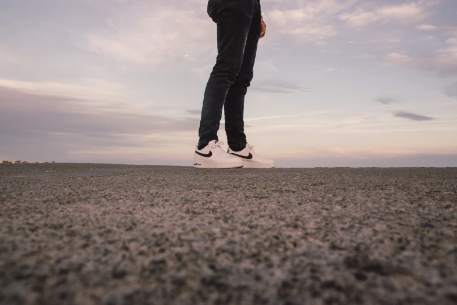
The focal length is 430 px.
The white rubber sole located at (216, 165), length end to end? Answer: 0.29m
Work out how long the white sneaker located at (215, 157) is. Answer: 0.30m
